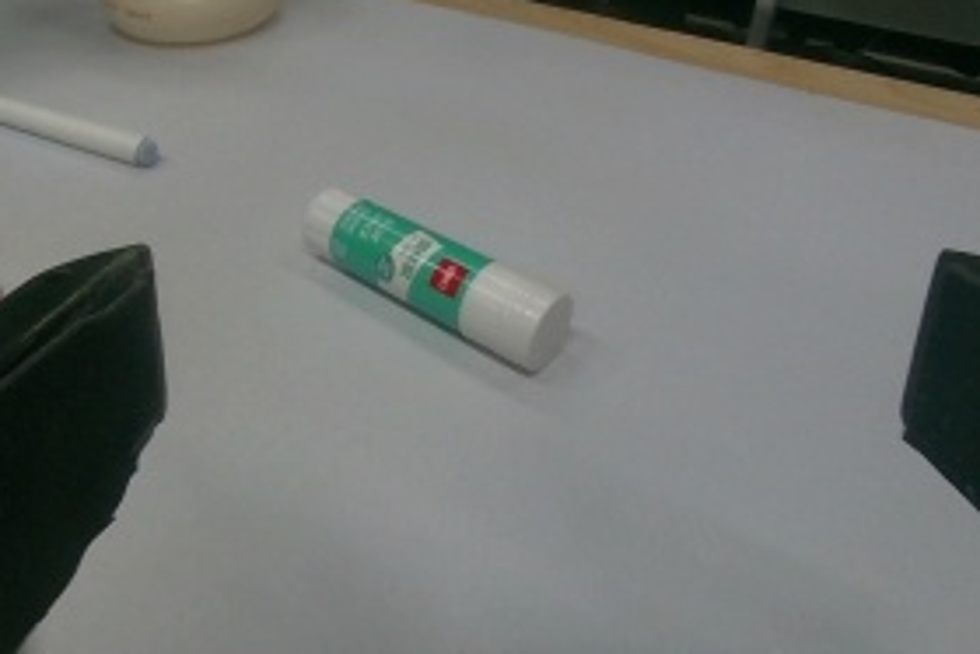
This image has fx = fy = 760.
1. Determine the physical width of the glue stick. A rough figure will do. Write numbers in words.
Two centimetres
